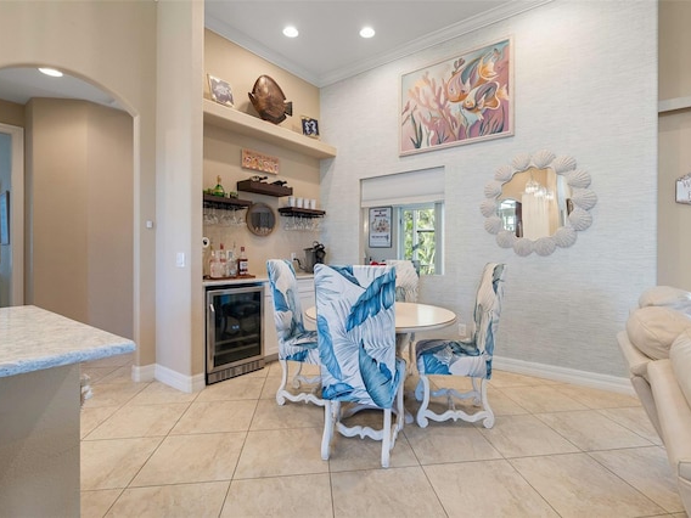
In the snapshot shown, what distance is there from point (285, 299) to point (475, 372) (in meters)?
1.47

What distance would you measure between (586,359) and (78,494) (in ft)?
11.5

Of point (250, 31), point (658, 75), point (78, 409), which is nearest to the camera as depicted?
point (78, 409)

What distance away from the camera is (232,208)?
3.73m

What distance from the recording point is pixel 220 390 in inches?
113

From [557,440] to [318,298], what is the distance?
1765 mm

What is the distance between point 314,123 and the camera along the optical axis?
4.59 m

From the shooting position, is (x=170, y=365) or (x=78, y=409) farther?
(x=170, y=365)

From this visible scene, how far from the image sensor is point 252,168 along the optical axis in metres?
3.99

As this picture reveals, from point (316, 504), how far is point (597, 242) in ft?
9.74

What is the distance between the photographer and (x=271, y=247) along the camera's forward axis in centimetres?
424

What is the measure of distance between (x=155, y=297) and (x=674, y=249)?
470 centimetres

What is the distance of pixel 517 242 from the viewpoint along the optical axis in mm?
3230

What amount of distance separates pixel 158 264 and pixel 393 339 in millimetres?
2460

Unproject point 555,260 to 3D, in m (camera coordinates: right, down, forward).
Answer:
(1.97, 0.02, 3.06)

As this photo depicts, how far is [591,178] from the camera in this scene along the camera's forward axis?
2874mm

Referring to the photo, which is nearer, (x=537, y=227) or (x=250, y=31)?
(x=537, y=227)

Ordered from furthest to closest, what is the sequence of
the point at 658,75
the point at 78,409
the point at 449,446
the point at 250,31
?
the point at 250,31 > the point at 658,75 > the point at 449,446 > the point at 78,409

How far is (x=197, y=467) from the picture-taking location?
184cm

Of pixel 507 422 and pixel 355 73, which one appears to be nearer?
pixel 507 422

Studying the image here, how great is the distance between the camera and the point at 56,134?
4020 mm

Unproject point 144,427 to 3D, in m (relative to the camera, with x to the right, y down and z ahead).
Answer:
(-1.34, 1.12, 2.27)

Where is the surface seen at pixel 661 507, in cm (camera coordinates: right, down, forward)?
(146, 115, 149)
